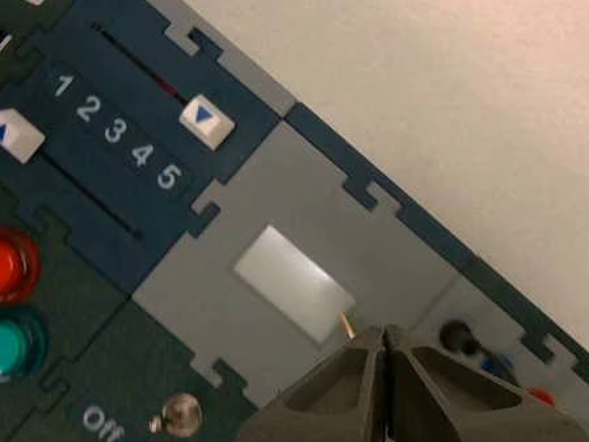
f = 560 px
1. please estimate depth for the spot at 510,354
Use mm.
227
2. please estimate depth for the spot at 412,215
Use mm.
234
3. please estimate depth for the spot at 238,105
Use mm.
243
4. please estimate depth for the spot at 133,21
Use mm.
248
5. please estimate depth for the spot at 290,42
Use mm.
331
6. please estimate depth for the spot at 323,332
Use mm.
236
